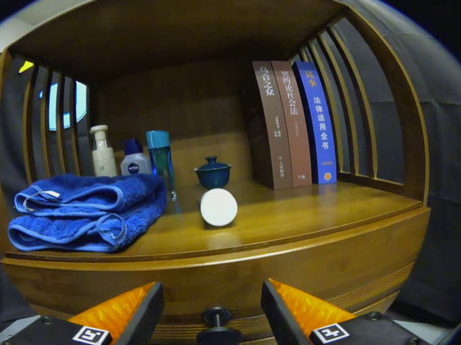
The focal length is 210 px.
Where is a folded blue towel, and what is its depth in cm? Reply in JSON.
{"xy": [88, 210], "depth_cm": 17.8}
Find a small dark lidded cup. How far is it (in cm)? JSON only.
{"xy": [211, 171], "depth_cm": 36.5}
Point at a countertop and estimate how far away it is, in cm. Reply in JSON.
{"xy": [308, 214], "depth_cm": 20.4}
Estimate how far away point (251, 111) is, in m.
0.377
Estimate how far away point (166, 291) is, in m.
0.151
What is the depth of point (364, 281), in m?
0.158
